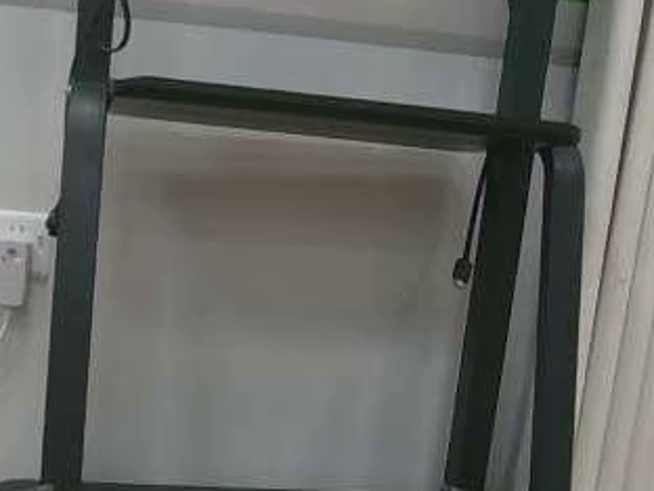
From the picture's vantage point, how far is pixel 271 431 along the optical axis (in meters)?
1.143

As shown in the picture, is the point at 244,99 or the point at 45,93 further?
the point at 45,93

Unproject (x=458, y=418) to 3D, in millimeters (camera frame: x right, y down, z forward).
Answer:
(170, 230, 1101)

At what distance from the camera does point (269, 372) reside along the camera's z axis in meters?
1.136

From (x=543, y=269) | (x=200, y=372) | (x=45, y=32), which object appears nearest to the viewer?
(x=543, y=269)

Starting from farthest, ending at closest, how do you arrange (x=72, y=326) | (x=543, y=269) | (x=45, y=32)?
(x=45, y=32)
(x=543, y=269)
(x=72, y=326)

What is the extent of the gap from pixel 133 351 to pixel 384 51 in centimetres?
52.4

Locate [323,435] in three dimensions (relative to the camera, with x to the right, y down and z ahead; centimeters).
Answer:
(-0.6, 27.1, 116.2)

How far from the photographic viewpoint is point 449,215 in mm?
1177

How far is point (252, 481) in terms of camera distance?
1140 mm

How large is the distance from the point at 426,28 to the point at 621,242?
373 mm

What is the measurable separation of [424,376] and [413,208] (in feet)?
0.783

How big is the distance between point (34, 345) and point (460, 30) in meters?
0.709

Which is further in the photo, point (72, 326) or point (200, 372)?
point (200, 372)

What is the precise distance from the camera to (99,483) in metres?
1.047

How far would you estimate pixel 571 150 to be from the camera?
3.105 feet

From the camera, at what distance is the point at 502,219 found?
3.513ft

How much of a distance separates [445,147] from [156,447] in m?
0.554

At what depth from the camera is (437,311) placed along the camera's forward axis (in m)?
1.186

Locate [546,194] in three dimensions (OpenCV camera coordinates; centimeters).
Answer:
(23.6, -5.4, 95.1)

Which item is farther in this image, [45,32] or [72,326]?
[45,32]

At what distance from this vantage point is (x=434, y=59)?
1153 millimetres

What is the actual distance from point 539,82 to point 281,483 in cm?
62.8
